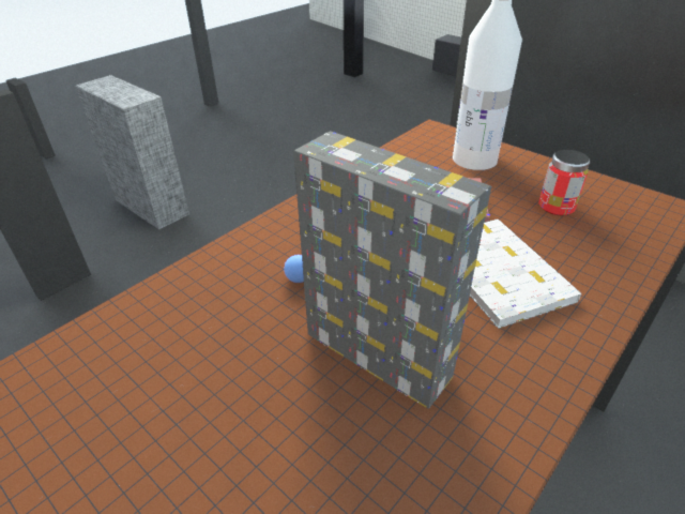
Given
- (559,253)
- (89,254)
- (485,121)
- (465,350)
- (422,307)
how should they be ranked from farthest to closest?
(89,254) → (485,121) → (559,253) → (465,350) → (422,307)

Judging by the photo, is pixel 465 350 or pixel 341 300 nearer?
pixel 341 300

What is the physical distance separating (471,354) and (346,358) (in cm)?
15.5

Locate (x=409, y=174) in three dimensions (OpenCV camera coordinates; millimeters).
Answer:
(60, -74, 447)

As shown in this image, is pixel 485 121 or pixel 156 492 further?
pixel 485 121

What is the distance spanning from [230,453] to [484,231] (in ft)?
1.640

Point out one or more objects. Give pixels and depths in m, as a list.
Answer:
- box [387, 259]: 0.477 m
- book [515, 278]: 0.705 m
- ball [294, 269]: 0.702 m
- jar [564, 182]: 0.810 m

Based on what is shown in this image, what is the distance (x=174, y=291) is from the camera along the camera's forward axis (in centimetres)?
71.6

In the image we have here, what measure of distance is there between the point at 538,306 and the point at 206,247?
19.73 inches

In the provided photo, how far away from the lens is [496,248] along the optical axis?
0.759 meters

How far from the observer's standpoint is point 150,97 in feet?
7.021

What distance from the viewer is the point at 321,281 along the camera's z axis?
22.31 inches

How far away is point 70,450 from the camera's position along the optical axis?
1.728 feet

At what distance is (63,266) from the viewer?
81.40 inches

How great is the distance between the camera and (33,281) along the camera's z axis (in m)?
1.998

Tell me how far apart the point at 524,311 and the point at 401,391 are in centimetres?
20.6

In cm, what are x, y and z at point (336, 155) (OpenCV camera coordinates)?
(-0.6, -9.6, 47.5)

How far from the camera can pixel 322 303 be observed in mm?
589
